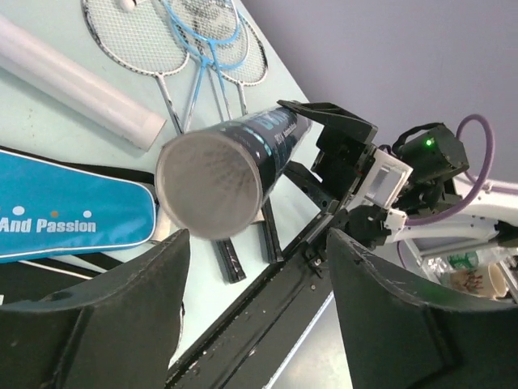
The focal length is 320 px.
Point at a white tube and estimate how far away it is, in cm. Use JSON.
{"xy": [29, 58], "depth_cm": 43.8}
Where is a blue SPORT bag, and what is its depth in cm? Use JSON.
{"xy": [61, 208], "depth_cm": 42.4}
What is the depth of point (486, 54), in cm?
65.0
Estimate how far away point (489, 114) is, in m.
0.695
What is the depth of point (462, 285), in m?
0.908
